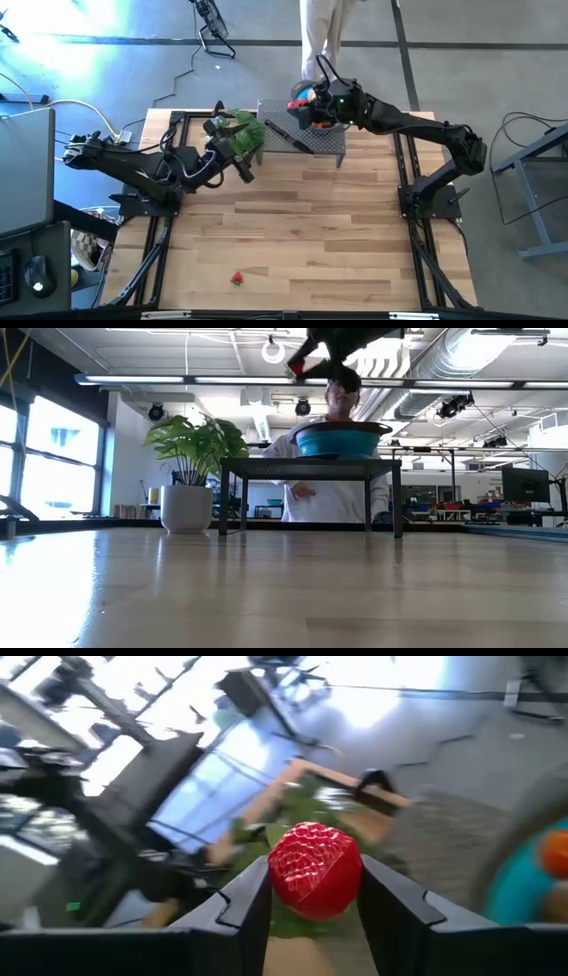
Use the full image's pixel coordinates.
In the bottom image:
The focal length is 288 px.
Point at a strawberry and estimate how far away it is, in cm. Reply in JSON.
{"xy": [315, 869], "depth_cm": 8.5}
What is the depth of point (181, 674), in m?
3.175
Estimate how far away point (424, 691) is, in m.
2.050
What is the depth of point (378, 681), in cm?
250.5
